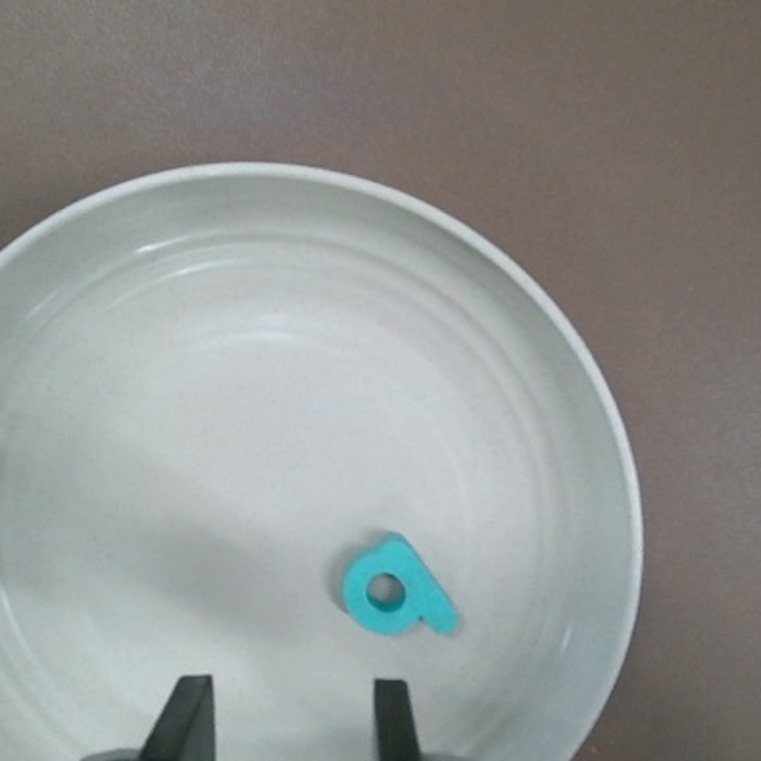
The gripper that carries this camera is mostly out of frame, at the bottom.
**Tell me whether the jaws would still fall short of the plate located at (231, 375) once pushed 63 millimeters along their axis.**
Nope

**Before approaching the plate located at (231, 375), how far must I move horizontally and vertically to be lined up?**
20 millimeters left; 76 millimeters up

